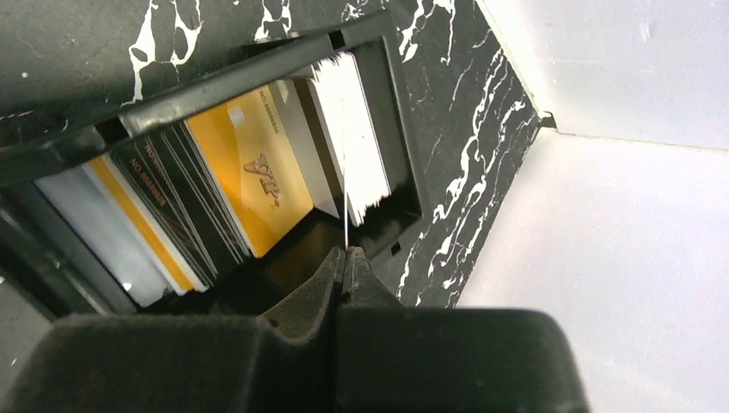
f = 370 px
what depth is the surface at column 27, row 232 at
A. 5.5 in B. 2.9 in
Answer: A
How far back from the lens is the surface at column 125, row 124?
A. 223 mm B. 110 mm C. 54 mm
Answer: B
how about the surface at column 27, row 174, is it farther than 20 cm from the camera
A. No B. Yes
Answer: A
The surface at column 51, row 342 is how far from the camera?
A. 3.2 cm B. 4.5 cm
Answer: A
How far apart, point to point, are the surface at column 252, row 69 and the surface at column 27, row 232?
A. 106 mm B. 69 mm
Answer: A
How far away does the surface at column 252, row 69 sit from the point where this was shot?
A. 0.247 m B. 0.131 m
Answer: B
